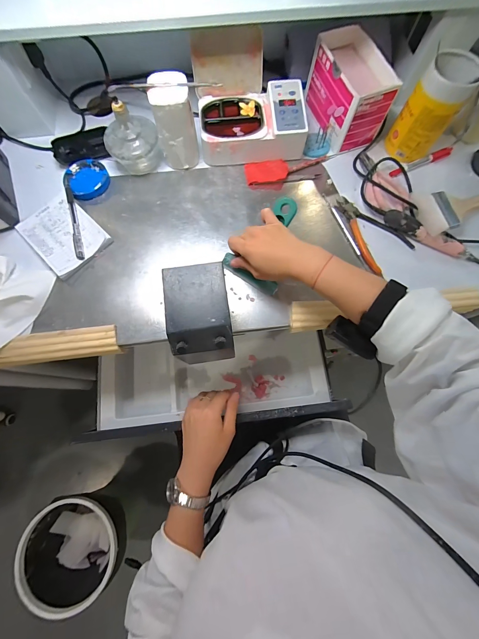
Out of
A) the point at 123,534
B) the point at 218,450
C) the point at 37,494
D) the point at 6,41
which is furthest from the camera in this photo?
the point at 37,494

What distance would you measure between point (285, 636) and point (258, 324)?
32.3 centimetres

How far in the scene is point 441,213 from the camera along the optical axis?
0.439 metres

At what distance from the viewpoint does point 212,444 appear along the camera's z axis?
380 mm

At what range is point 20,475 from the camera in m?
1.127

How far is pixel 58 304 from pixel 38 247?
10.9 cm

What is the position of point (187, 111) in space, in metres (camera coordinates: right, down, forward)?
(-0.080, -0.320, 0.412)

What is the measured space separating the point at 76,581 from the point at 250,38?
145.0 centimetres

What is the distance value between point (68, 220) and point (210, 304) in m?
0.329

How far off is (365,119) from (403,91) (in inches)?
5.86

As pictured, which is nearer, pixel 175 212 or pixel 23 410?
pixel 175 212

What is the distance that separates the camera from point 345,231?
1.532 ft

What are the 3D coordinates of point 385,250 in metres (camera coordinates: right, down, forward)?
(0.260, -0.123, 0.478)

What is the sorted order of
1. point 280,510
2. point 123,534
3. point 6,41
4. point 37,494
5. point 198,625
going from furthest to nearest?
point 37,494 → point 123,534 → point 6,41 → point 280,510 → point 198,625

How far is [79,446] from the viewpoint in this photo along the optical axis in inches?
43.97

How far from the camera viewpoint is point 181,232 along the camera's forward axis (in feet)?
1.535

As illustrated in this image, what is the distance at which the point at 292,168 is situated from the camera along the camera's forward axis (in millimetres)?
502

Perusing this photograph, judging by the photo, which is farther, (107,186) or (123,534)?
(123,534)

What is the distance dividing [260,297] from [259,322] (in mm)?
43

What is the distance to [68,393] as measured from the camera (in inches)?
45.61

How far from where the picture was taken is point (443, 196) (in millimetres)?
450

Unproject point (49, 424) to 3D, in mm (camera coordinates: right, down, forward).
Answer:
(-814, 449, 1145)

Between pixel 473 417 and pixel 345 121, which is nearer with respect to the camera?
pixel 473 417
